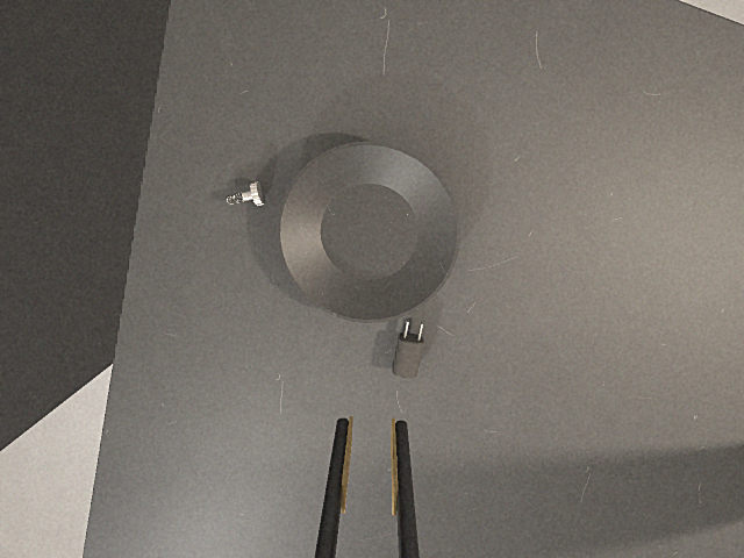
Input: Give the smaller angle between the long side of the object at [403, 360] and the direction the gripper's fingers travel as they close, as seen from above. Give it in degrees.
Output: 82
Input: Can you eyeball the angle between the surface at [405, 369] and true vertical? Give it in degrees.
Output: 88
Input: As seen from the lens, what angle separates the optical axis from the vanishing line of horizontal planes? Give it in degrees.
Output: 73
